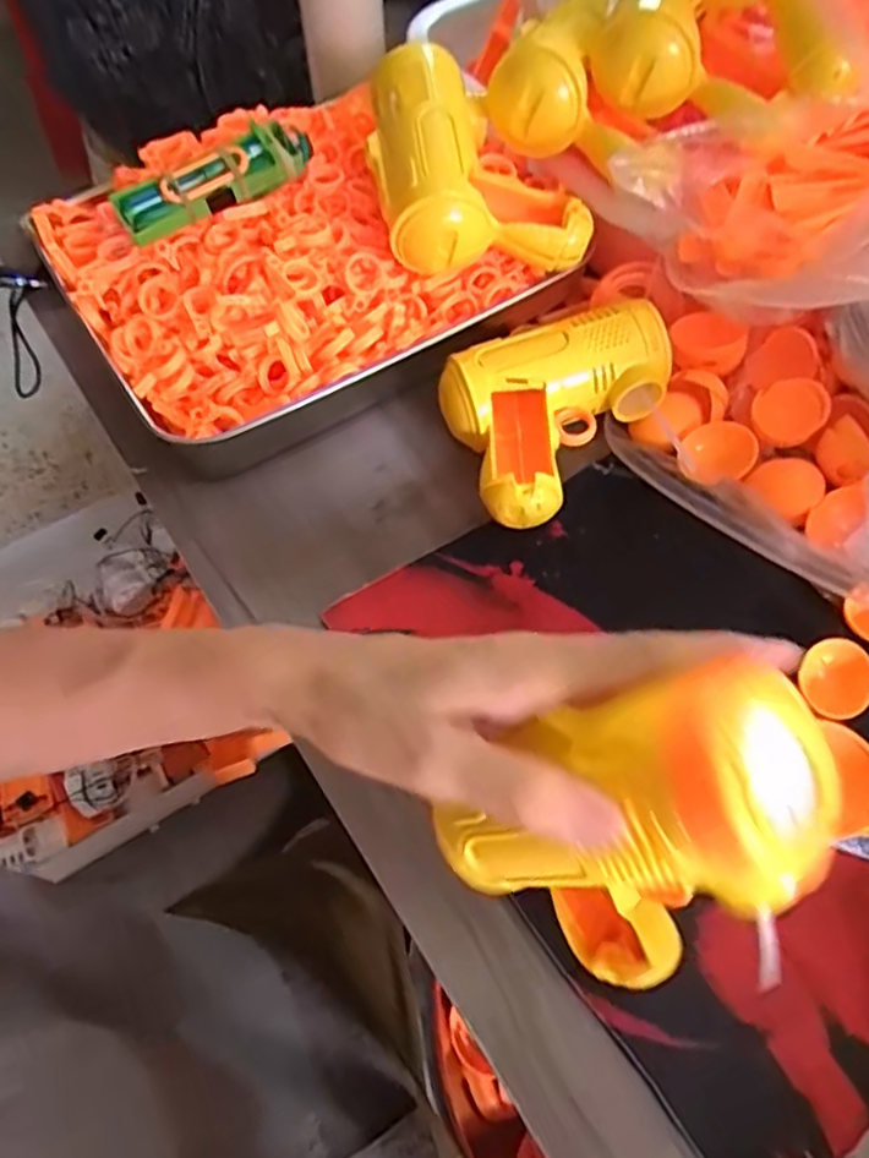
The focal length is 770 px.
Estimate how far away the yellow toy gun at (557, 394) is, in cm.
43.9
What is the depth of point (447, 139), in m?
0.43
